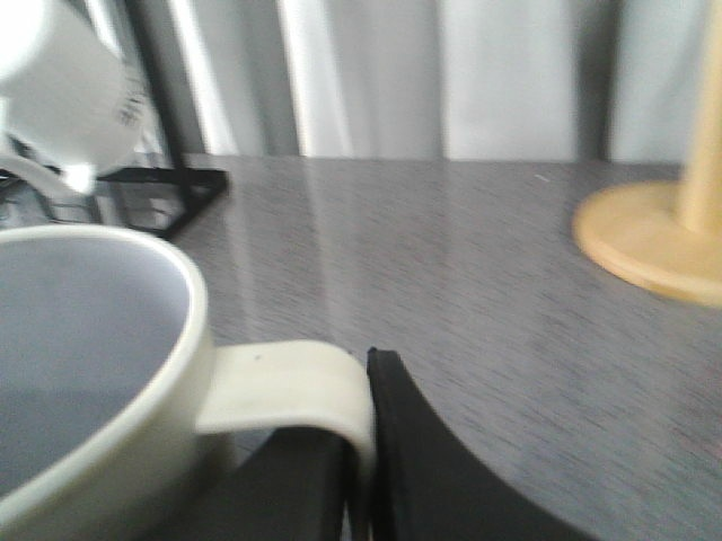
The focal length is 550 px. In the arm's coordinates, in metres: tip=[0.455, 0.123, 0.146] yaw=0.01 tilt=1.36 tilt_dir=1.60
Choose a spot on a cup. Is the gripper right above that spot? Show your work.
Cup: pixel (149, 365)
Spot straight below the gripper: below the image
Error right in the image ~ -0.045 m
Error up in the image ~ 0.003 m
Image right, in the arm's axes = (cos(yaw), sin(yaw)) = (cos(0.01), sin(0.01)) = (1.000, 0.010)
Image up, in the arm's axes = (-sin(yaw), cos(yaw)) = (-0.010, 1.000)
Move = error right * image right + error up * image up = -0.045 * (1.000, 0.010) + 0.003 * (-0.010, 1.000) = (-0.045, 0.003) m
New position = tip + move = (0.455, 0.123) + (-0.045, 0.003) = (0.410, 0.126) m
Length of the move = sqrt((-0.045)**2 + 0.003**2) = 0.045 m
Lined up (within 0.02 m)? 0.045 >= 0.02, so no
